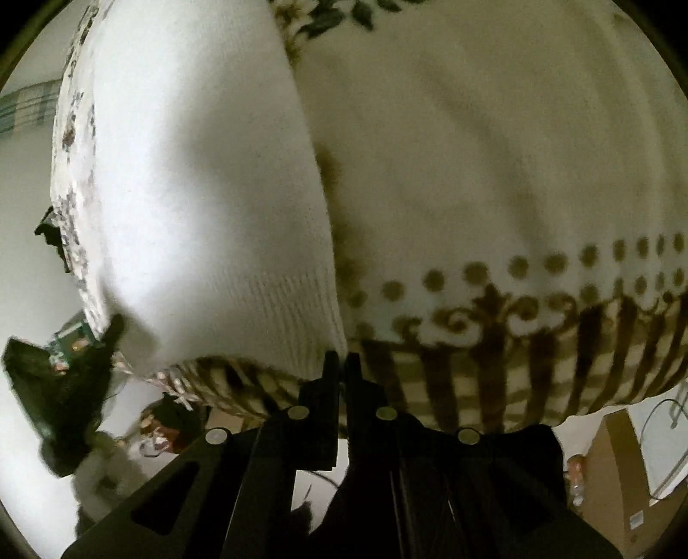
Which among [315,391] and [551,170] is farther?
[315,391]

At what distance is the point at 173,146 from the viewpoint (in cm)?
9.6

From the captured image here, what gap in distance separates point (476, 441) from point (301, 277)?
9.3 cm

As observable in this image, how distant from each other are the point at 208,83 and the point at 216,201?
0.057 meters

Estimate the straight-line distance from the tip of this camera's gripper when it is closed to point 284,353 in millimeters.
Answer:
35

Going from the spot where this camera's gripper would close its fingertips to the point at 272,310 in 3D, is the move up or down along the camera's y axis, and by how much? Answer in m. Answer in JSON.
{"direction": "up", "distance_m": 0.027}

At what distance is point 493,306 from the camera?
0.090 metres

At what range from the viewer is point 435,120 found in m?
0.068

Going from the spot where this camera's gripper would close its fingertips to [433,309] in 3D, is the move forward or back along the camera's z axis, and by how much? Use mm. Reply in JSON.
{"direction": "back", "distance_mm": 28}

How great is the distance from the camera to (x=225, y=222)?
113 millimetres

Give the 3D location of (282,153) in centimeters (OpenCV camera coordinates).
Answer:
(-2.3, -5.4, 9.1)

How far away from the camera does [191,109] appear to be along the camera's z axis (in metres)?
0.085

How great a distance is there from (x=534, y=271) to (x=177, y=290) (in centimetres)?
18.7

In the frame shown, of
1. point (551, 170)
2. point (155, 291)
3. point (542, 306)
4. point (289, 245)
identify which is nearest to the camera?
point (551, 170)

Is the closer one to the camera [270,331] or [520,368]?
[520,368]

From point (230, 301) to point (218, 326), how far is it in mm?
26

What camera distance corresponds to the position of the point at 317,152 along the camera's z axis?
3.47 inches

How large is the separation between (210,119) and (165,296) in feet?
0.397

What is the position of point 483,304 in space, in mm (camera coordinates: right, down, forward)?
(54, 5, 91)

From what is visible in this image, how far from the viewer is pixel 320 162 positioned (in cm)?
9.0

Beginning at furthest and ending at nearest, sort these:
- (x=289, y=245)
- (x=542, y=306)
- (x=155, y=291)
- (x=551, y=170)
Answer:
(x=155, y=291) → (x=289, y=245) → (x=542, y=306) → (x=551, y=170)

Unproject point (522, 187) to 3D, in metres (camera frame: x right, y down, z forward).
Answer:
(0.058, -0.034, 0.067)

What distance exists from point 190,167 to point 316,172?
0.065 m

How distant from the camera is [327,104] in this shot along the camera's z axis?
78 millimetres

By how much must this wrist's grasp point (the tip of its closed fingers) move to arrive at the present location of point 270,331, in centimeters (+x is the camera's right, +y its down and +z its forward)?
(-3.9, -1.6, 0.6)

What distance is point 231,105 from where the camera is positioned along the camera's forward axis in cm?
8.2

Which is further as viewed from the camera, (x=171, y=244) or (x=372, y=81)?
(x=171, y=244)
